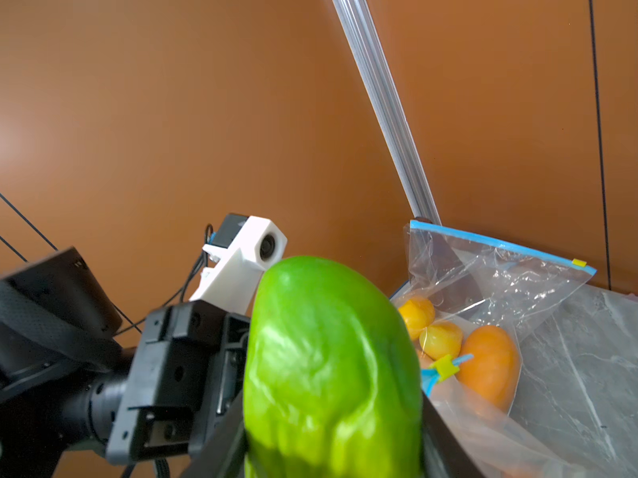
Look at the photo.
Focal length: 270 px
Comparing how far the point at (x=197, y=338) and the point at (x=613, y=218) are from the camera, the nearer is the point at (x=197, y=338).
Of the point at (x=405, y=176) and the point at (x=332, y=312), the one farther from the camera is the point at (x=405, y=176).
Measured from the camera, the point at (x=422, y=96) is 51.7 centimeters away.
Of the point at (x=203, y=127) and the point at (x=329, y=177), the more distant from the viewpoint is the point at (x=329, y=177).
The real-world distance between the point at (x=405, y=176) and the point at (x=613, y=218) is approximately 37.3 centimeters.
Going straight from the point at (x=203, y=127) to the point at (x=332, y=312) covers 48.2 centimeters.
